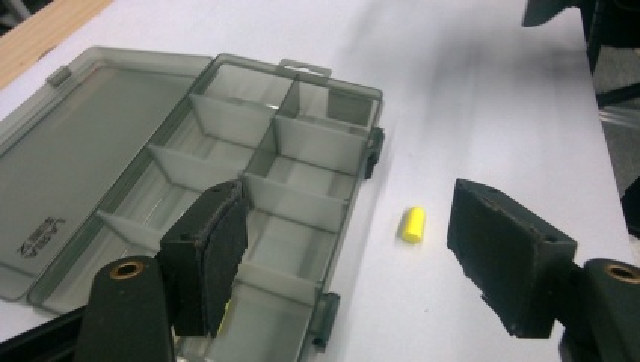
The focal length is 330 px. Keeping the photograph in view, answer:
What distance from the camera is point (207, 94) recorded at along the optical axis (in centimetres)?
25.4

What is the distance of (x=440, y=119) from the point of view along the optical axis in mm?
281

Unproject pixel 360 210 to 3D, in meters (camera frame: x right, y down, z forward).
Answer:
(0.028, 0.021, 0.231)

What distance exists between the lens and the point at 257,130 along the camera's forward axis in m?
0.236

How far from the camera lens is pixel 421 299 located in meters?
0.200

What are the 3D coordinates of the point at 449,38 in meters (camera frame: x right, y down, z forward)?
(0.136, -0.151, 0.344)

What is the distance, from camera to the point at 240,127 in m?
0.239

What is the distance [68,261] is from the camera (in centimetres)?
16.9

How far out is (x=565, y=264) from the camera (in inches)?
2.65

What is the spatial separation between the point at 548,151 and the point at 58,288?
34.6cm

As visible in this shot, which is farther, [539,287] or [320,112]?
[320,112]

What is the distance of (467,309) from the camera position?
0.198m

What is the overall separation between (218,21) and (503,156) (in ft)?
1.003

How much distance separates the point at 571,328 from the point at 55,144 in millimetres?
315

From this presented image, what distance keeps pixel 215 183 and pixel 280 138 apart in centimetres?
5.5

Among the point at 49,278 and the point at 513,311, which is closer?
the point at 513,311

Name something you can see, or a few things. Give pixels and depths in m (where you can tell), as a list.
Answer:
- open box (249, 187)
- loose earplug (412, 225): 0.214 m

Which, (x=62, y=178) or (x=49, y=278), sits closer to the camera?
(x=49, y=278)
